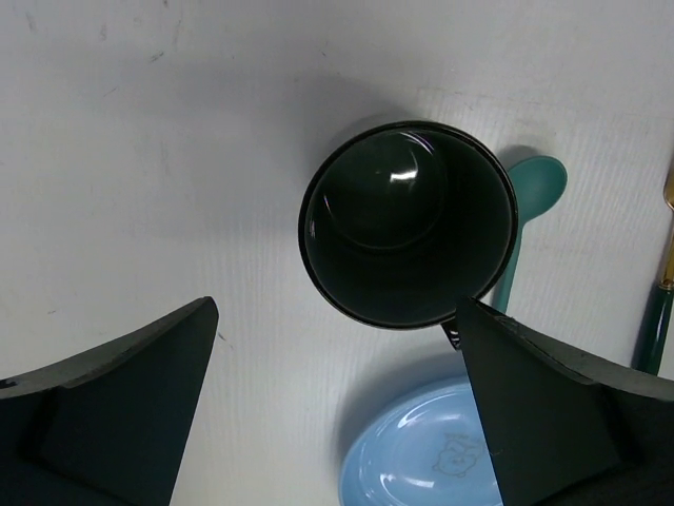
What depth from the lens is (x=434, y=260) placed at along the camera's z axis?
22.5 centimetres

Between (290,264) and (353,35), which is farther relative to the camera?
(290,264)

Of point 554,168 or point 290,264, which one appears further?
point 290,264

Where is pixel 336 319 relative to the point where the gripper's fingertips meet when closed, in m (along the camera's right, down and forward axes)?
(-0.001, 0.024, 0.130)

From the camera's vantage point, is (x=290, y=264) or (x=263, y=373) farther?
(x=263, y=373)

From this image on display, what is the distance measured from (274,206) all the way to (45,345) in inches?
7.51

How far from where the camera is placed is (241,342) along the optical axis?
0.934 ft

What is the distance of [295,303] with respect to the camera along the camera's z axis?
0.274m

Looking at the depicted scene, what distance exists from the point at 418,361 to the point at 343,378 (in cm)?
5.5

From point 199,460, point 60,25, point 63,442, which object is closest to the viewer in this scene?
point 63,442

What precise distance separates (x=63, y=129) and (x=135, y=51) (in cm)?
6.1

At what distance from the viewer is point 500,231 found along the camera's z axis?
0.577 feet

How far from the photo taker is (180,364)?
118 millimetres

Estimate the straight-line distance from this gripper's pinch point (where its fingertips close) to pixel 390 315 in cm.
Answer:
4.3

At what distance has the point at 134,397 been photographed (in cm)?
9.2

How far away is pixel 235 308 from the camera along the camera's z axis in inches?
10.78

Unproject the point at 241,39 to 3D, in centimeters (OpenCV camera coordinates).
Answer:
(-5.1, -11.4, 21.3)

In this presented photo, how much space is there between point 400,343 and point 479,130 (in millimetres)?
147

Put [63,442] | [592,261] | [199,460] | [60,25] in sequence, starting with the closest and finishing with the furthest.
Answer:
[63,442]
[60,25]
[592,261]
[199,460]

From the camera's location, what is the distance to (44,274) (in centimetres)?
26.2

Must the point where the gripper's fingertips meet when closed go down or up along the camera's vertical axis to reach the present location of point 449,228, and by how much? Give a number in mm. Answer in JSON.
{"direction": "up", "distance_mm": 35}

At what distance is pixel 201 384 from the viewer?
0.450ft

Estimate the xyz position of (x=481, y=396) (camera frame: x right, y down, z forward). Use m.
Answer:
(0.044, 0.042, 0.126)

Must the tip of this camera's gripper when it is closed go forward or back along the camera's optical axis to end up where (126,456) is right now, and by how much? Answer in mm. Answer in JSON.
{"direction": "back", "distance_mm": 60}

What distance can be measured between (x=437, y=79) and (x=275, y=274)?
0.488 ft

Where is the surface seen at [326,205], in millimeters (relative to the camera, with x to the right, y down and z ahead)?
(-7, -32, 242)

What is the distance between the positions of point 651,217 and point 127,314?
34.4 centimetres
